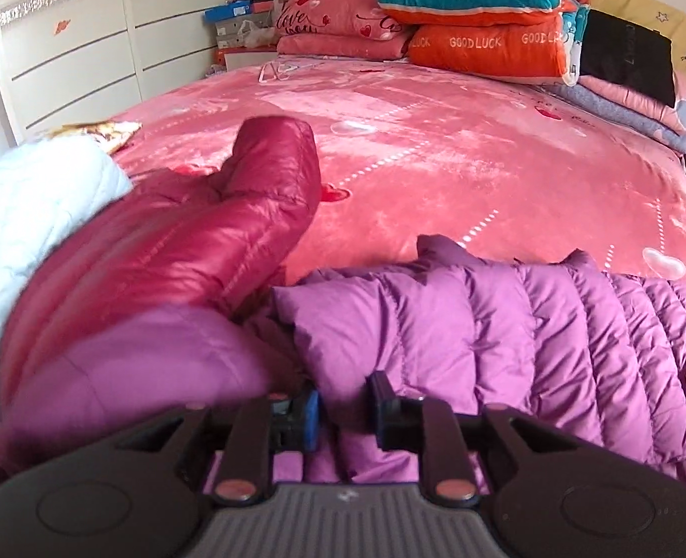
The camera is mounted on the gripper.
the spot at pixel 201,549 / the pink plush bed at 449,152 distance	63.2 cm.
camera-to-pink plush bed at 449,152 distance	58.7 cm.
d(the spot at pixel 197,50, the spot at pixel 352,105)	184.9 cm.
